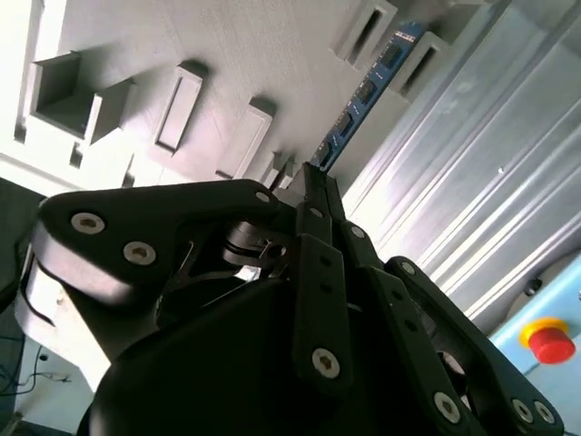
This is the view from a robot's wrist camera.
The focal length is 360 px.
* **farther one between the spot at pixel (215, 360) and the spot at pixel (440, 310):** The spot at pixel (440, 310).
* **viewer distance to the spot at pixel (375, 201):** 27.2 centimetres.
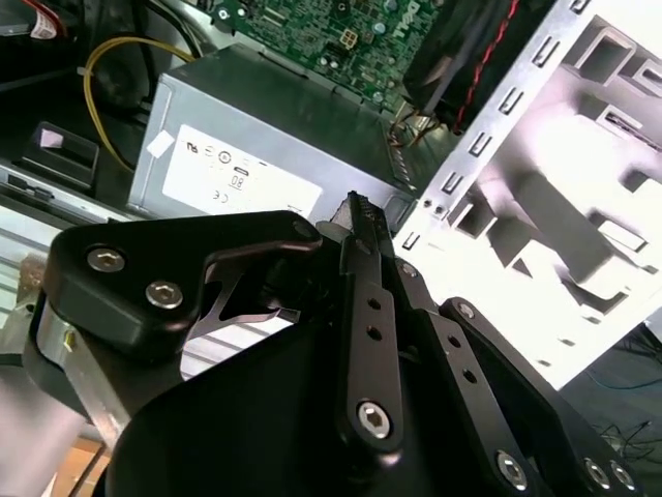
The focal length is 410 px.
* **farther one between the spot at pixel (578, 52) and the spot at pixel (403, 186):** The spot at pixel (578, 52).
* **viewer distance to the spot at pixel (576, 345):** 48.3 centimetres.
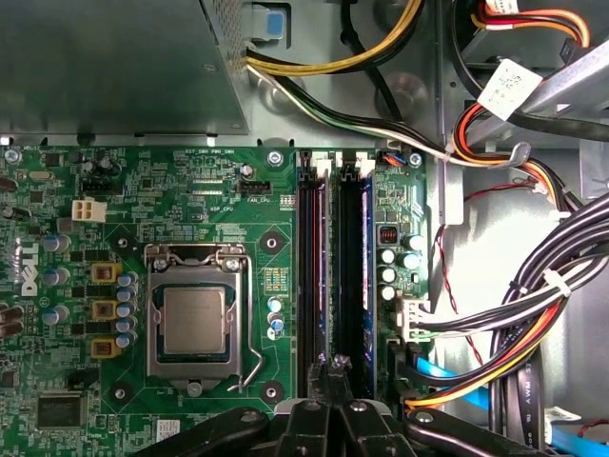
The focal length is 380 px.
* **farther one between the spot at pixel (55, 15) and the spot at pixel (570, 384):** The spot at pixel (570, 384).
* **viewer distance to the spot at pixel (556, 349):** 21.2 centimetres.
